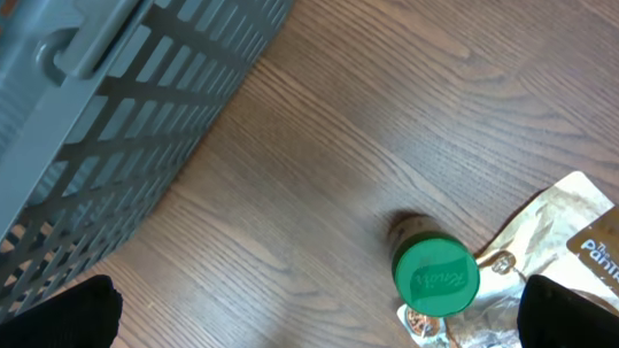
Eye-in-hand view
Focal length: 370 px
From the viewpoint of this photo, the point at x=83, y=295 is 8.2 cm away.
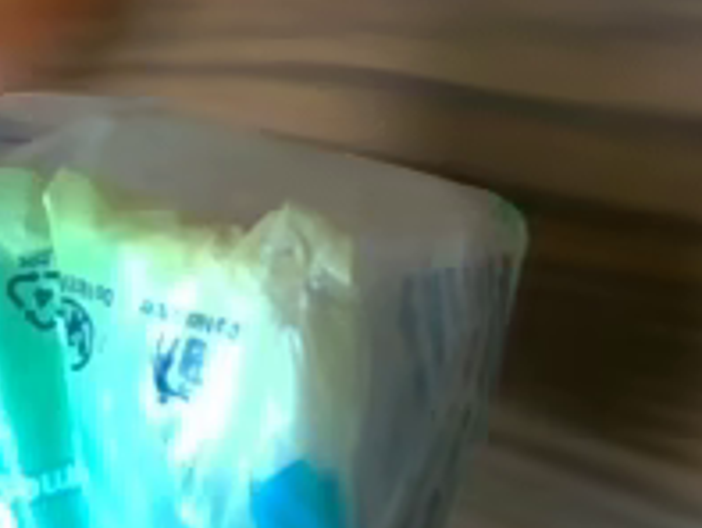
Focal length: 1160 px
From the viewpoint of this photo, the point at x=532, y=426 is 13.0 cm away.
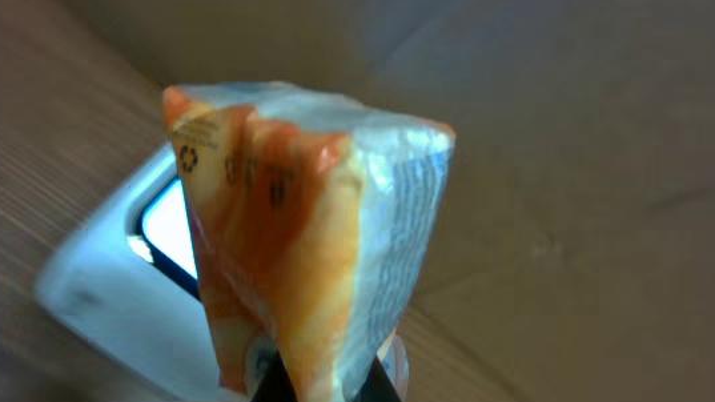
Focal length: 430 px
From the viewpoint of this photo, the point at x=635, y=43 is 16.9 cm away.
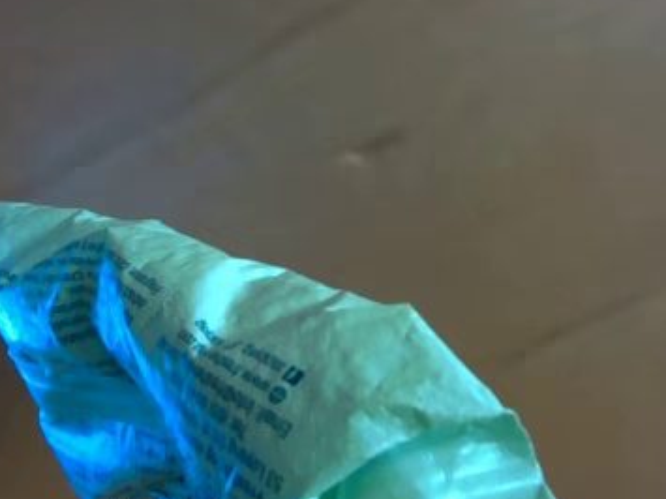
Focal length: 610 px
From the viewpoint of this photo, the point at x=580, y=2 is 19.1 cm away.
